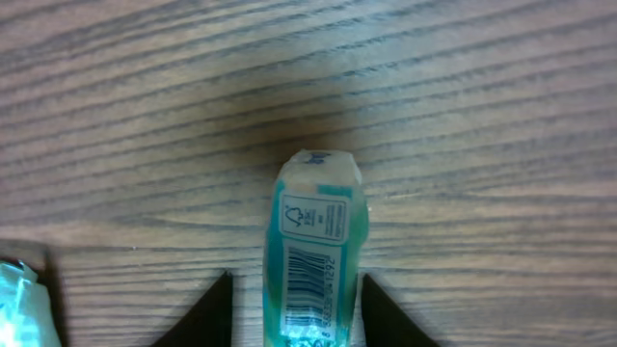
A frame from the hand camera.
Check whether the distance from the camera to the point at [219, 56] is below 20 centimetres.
Yes
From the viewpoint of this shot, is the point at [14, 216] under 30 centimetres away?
Yes
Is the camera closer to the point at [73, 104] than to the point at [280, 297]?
No
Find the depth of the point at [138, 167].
Roughly 13.5 centimetres
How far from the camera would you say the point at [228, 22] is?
Roughly 12.2 centimetres
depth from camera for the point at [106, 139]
Roughly 13.2 centimetres
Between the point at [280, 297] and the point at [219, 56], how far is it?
Roughly 9.4 centimetres
